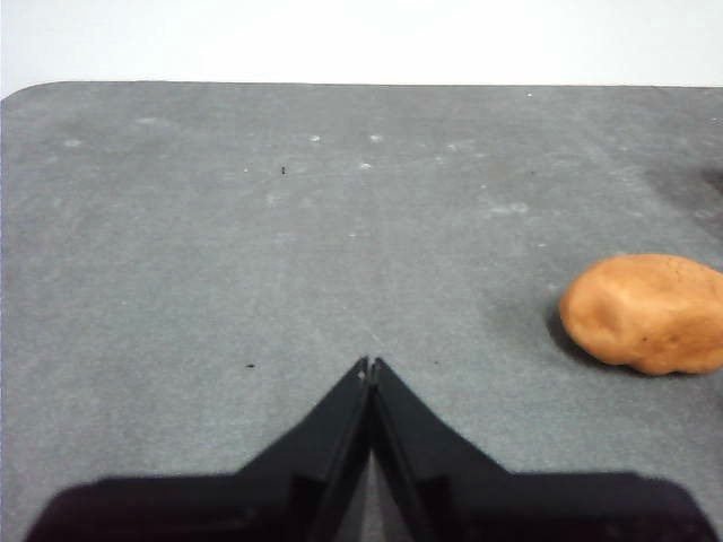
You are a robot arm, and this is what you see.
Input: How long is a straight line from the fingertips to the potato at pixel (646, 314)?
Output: around 17.2 centimeters
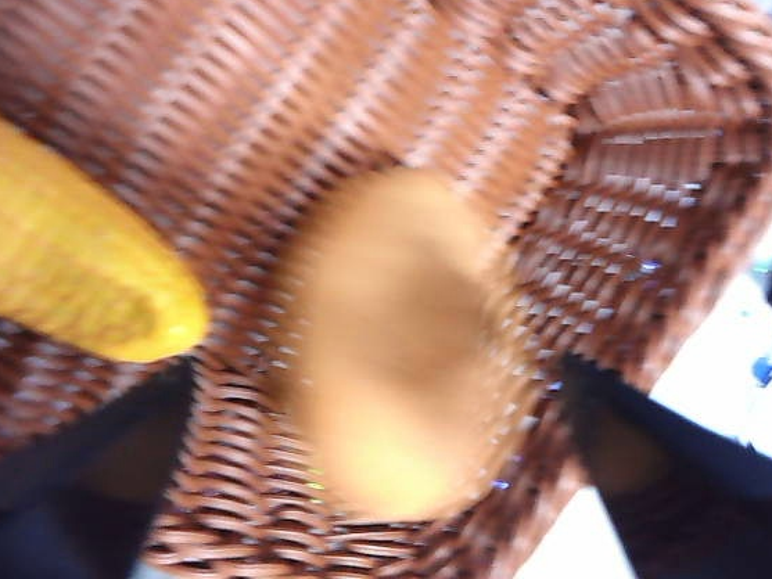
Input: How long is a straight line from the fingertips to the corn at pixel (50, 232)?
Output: around 9.2 centimeters
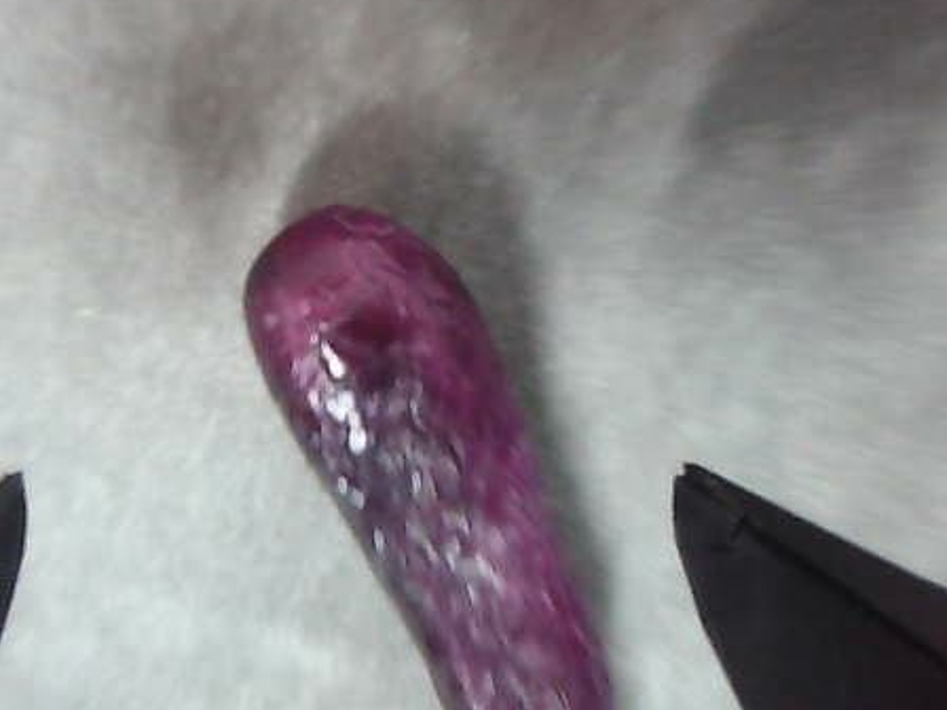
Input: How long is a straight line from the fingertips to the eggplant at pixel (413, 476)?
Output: around 3.1 centimeters
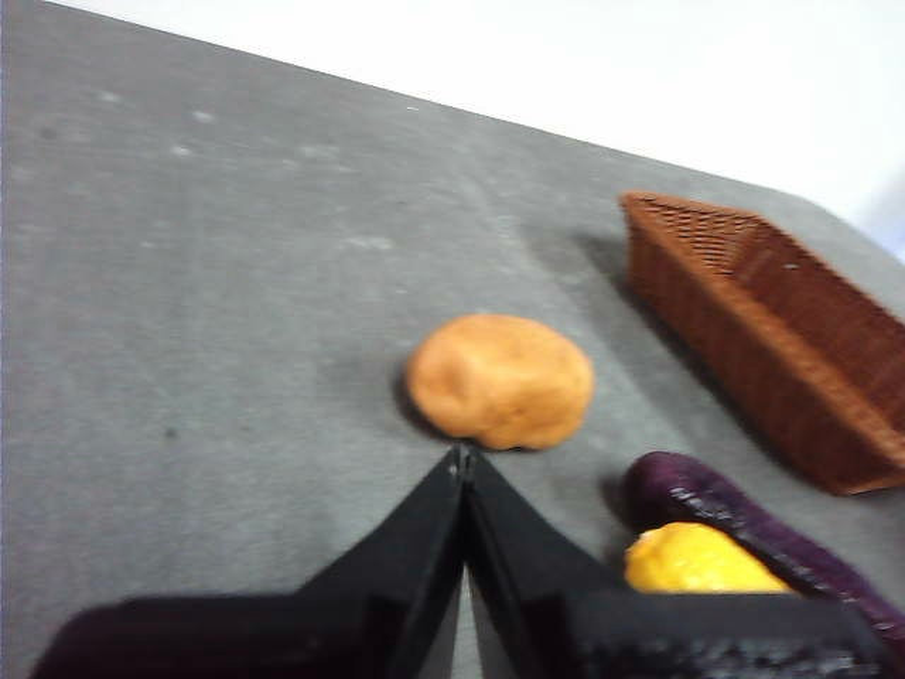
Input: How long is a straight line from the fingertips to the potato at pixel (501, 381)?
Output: around 13.9 centimeters
